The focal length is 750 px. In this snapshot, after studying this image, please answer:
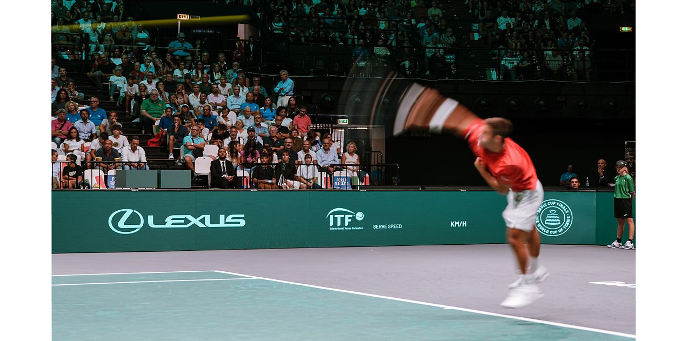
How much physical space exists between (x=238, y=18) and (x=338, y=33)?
309 cm

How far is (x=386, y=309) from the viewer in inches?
340

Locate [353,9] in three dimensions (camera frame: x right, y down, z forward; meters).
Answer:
(0.31, -5.09, 23.83)

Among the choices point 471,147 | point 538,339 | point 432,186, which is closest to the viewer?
point 538,339

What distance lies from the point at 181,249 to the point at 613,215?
31.9 ft

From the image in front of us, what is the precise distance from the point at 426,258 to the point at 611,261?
3.44 metres

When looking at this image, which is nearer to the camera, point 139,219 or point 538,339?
point 538,339

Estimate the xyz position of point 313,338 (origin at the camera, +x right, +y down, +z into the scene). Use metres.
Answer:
(-0.28, 1.56, 7.01)

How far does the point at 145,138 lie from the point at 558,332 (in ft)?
43.6

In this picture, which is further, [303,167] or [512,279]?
[303,167]

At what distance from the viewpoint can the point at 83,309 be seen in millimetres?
8554

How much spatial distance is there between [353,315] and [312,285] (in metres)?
2.46

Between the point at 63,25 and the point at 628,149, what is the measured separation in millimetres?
15351

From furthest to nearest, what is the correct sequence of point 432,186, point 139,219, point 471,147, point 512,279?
point 432,186 → point 139,219 → point 512,279 → point 471,147

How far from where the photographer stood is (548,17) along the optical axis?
976 inches

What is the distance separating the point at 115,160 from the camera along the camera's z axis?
1562cm

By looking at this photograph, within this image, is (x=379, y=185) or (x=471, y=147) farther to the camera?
(x=379, y=185)

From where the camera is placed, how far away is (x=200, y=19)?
22.7 m

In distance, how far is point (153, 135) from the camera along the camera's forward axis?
18248 mm

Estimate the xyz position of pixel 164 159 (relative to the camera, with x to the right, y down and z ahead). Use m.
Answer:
(-4.19, -0.26, 17.50)

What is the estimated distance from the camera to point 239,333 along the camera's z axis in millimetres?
7230

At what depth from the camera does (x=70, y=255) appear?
1445 centimetres

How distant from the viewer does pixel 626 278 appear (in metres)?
11.8
